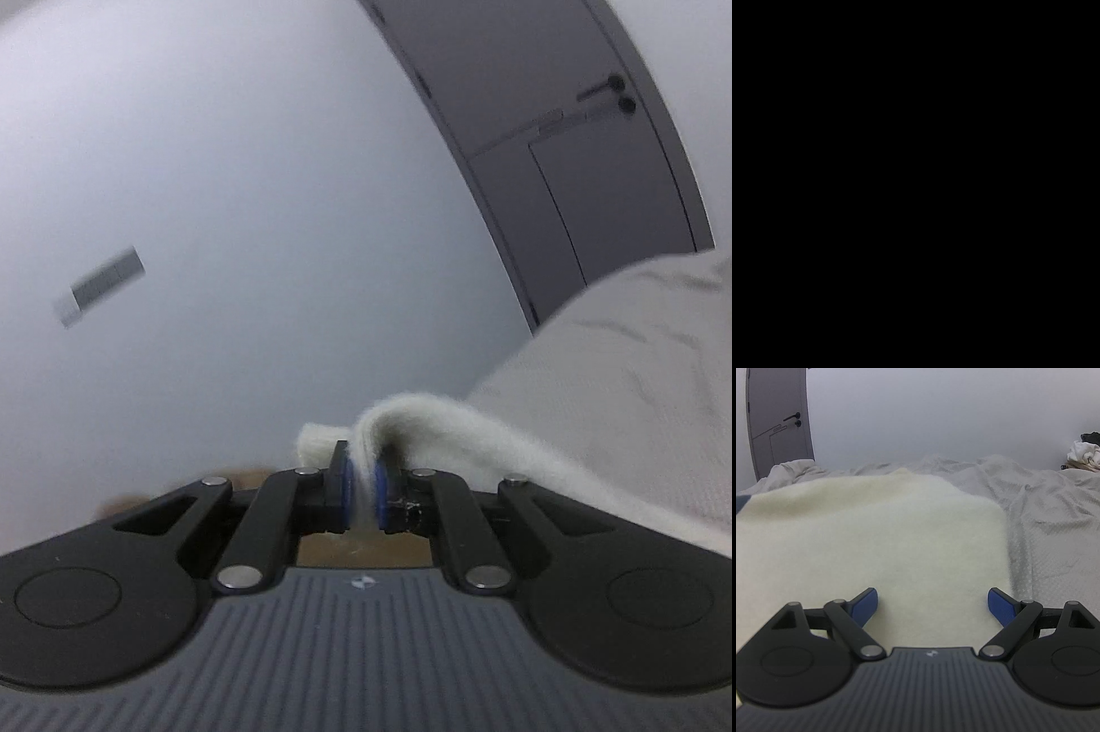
<question>I wonder if the bed at (1070, 536) is further away from the camera than the grey door at (778, 424). (yes/no)</question>
<answer>No.</answer>
<question>the depth at the spot at (959, 445)?</question>
<answer>Roughly 973 mm.</answer>
<question>Work out how far the spot at (989, 389) is from the camera's viewpoint.</question>
<answer>Roughly 757 mm.</answer>
<question>Would the spot at (820, 440) be more than 600 mm from the camera in this shot? (yes/no)</question>
<answer>Yes.</answer>
<question>What's the z-distance of the spot at (1021, 385) from the camera?</question>
<answer>Roughly 692 mm.</answer>
<question>From the camera's viewpoint, is the spot at (802, 433) closer in than the spot at (1041, 467)? (yes/no)</question>
<answer>No.</answer>
<question>Please tell me the depth of the spot at (817, 454) as seen from the camera.</question>
<answer>Roughly 1199 mm.</answer>
